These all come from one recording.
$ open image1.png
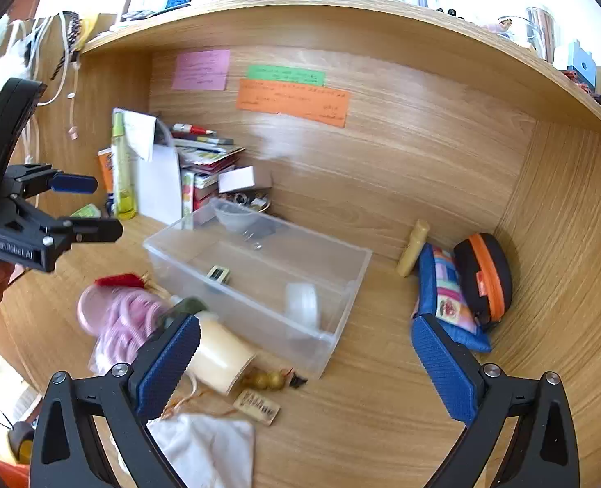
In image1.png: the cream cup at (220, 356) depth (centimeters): 19.7
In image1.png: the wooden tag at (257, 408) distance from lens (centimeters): 20.0
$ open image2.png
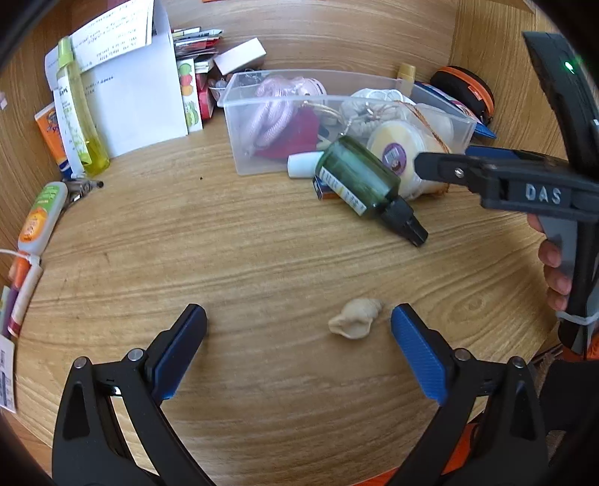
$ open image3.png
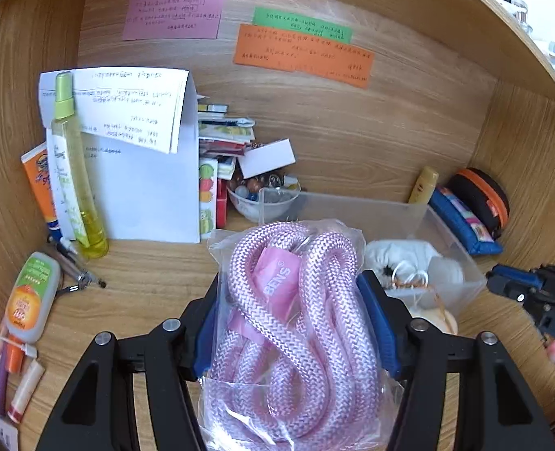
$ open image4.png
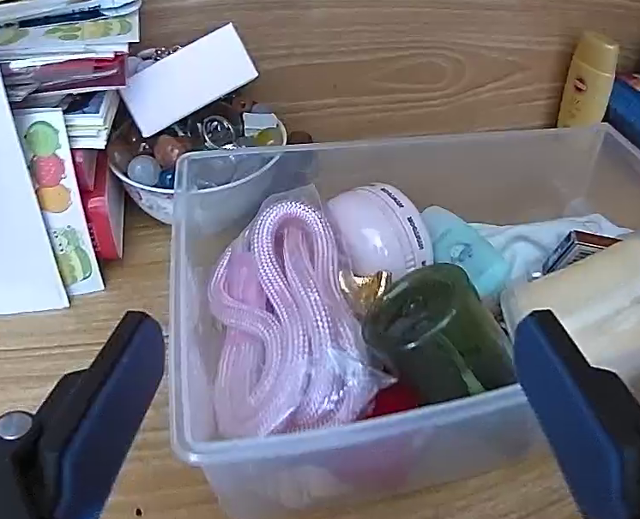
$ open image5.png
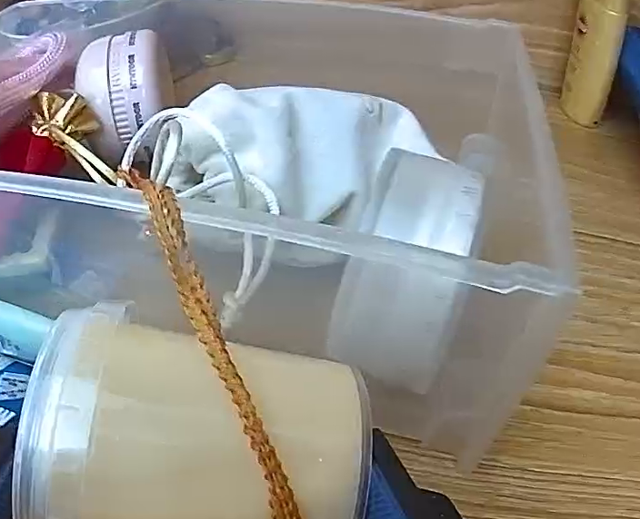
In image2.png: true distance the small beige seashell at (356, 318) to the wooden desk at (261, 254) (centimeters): 7.3
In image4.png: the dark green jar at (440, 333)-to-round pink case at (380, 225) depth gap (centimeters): 7.0
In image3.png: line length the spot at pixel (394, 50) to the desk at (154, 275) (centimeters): 46.8
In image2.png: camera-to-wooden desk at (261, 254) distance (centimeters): 14.8
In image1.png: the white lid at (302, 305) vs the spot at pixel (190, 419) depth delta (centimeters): 9.2
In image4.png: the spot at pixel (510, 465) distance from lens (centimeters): 21.0
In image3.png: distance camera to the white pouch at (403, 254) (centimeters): 25.0
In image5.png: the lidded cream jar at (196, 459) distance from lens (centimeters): 9.2
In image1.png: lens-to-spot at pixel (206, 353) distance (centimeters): 19.6
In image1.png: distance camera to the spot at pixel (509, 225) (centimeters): 30.9
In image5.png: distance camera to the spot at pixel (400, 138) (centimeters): 17.4
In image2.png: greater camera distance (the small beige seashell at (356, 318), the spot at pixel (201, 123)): spot at pixel (201, 123)
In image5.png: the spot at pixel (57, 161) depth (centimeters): 19.7
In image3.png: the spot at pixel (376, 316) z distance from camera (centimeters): 8.4
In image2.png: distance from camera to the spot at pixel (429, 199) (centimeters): 19.3
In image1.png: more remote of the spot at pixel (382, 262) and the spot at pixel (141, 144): spot at pixel (382, 262)
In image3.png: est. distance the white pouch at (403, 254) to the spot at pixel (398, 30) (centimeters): 34.4
